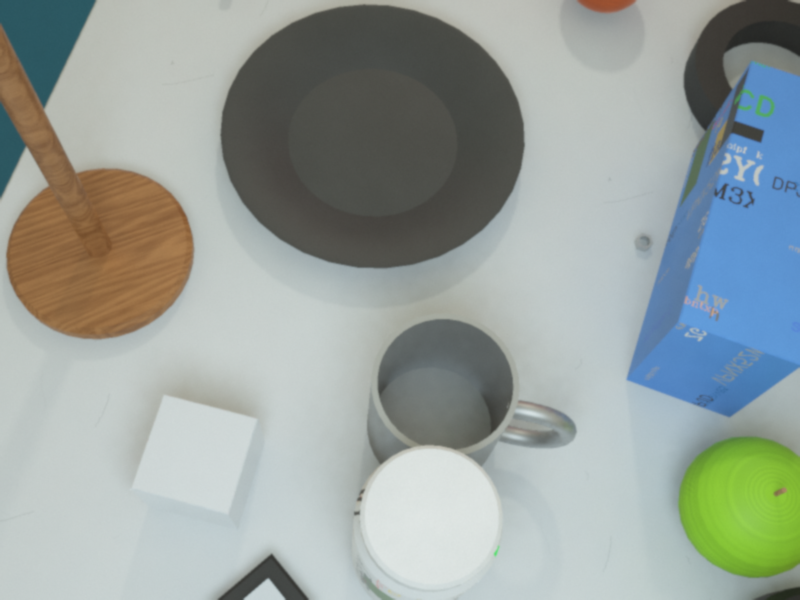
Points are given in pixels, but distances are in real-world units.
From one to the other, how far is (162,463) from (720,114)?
37.3 centimetres

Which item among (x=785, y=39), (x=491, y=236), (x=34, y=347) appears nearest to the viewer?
(x=34, y=347)

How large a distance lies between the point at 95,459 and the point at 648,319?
323mm

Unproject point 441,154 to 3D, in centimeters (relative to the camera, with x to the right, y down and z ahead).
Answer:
(2.6, -9.1, 62.7)

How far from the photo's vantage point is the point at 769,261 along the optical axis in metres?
0.505

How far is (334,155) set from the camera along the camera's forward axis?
2.042 feet

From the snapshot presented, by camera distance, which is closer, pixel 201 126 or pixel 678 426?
pixel 678 426

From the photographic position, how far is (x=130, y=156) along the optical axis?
619 millimetres

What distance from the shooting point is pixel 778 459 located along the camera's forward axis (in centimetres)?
50.4

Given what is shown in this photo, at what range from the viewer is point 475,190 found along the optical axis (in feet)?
2.000

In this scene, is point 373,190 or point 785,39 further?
point 785,39

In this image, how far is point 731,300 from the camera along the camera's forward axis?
19.53 inches

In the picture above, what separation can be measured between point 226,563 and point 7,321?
0.190 m

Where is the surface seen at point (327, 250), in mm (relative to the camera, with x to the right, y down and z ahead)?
(-43, -29, 585)

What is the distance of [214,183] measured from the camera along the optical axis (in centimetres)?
61.5

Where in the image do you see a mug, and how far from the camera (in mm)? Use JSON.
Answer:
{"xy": [453, 393], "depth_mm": 570}

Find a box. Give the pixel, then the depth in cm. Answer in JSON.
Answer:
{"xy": [731, 257], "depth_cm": 50.5}

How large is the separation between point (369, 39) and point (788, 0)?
279 mm

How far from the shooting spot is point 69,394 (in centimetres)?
56.1
